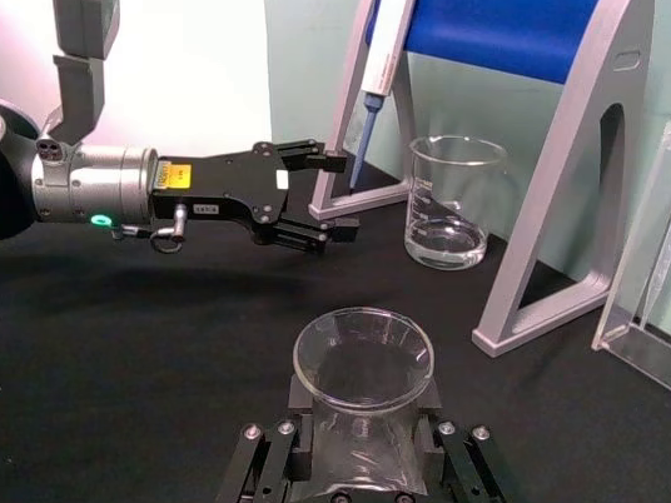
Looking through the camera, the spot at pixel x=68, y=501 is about 11.0 inches away.
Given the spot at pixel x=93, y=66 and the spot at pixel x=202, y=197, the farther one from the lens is the spot at pixel x=202, y=197.
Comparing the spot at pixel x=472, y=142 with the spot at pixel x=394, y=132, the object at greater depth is the spot at pixel x=394, y=132.
